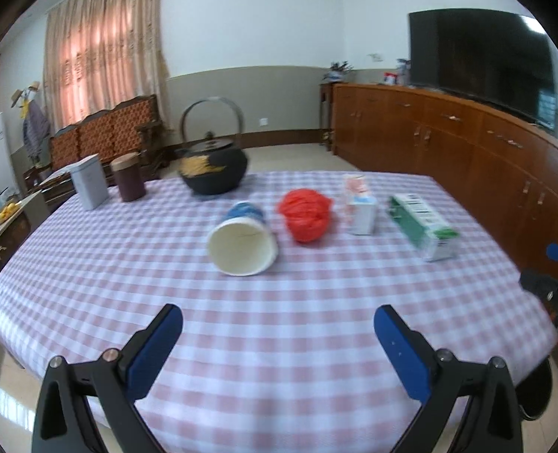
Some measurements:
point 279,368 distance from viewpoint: 0.157 m
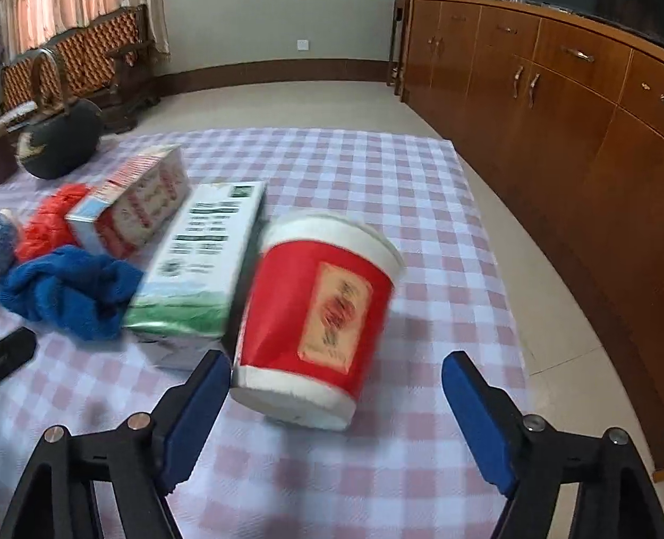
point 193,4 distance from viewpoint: 1.588 m
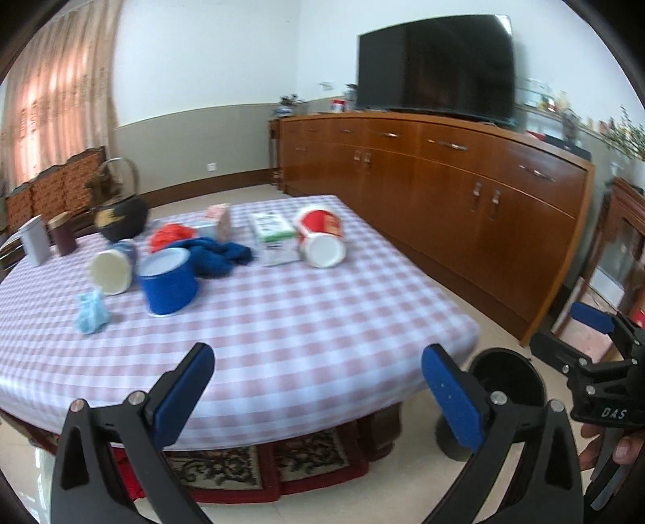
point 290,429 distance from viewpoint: 0.196 m
